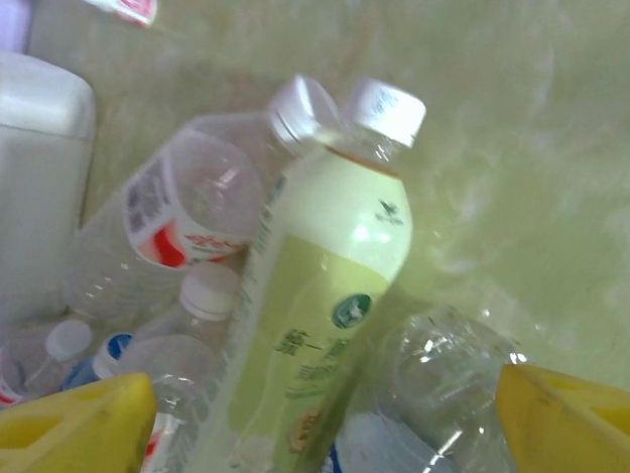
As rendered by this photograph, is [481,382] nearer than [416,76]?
Yes

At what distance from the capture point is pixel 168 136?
0.961 feet

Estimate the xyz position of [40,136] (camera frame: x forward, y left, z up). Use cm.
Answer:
(32.7, 23.0, 8.4)

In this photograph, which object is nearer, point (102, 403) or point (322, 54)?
point (102, 403)

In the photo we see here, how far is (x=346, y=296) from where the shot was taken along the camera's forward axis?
14.7cm

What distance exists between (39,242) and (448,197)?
0.364m

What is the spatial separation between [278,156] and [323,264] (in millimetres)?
69

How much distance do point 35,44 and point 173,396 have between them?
44.4cm

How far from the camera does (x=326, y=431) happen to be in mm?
206

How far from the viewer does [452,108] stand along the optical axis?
17.0 centimetres

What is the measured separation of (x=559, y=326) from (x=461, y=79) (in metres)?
0.108

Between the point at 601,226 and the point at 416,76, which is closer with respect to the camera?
the point at 601,226

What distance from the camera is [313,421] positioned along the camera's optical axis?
0.179m

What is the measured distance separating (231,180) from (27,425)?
13.3 cm

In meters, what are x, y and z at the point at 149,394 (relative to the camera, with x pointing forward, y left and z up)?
(0.094, 0.040, -0.038)

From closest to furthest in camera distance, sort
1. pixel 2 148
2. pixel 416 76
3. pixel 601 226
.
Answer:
pixel 601 226 → pixel 416 76 → pixel 2 148

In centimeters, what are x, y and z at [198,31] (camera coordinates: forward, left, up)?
(27.1, 8.1, 14.2)

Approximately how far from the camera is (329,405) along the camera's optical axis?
0.207 metres

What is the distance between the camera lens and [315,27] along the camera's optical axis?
21.3 cm

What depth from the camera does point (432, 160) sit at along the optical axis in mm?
176

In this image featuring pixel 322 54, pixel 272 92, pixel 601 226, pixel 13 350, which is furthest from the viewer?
pixel 13 350

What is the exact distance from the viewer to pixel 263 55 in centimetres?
23.5

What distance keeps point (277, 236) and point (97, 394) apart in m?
0.081
